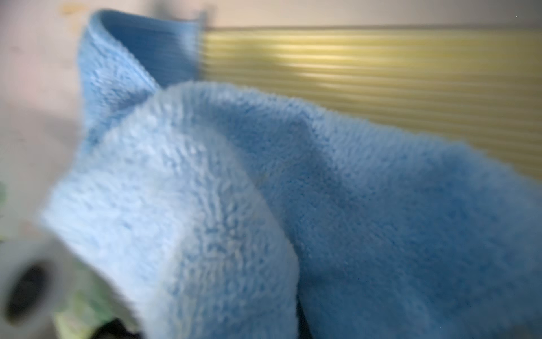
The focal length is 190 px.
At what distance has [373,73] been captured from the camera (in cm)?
6.5

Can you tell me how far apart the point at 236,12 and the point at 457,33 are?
0.075 meters

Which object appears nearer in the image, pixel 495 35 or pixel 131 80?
pixel 495 35

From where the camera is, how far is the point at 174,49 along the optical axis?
8.4 centimetres

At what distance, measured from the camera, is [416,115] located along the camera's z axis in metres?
0.064

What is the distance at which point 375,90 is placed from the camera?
66 mm

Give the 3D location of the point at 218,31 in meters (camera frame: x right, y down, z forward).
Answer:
(-0.022, -0.055, 0.079)

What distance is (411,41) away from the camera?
0.061 meters

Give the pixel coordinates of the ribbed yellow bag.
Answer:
(381, 87)

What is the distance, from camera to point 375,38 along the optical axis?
0.063 m

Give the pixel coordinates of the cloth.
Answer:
[293,205]

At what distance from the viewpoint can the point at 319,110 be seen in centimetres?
6.8

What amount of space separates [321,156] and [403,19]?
4.8 centimetres

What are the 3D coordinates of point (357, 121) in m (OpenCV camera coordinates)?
(0.031, -0.017, 0.068)

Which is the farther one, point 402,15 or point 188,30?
point 188,30

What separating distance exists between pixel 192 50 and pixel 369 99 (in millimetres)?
76

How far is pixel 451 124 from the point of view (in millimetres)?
62
